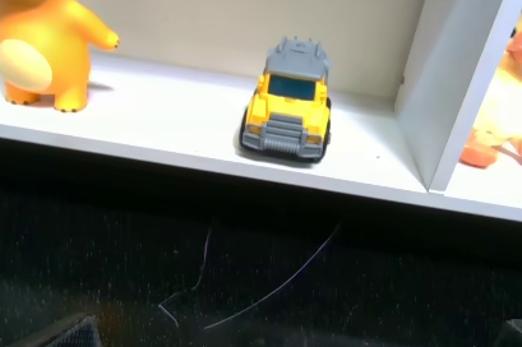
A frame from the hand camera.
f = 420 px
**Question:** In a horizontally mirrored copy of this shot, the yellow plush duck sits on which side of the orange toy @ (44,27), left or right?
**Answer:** Left

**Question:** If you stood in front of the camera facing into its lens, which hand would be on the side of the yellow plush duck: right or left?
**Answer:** Left

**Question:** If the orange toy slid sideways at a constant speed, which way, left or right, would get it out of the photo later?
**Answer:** Right

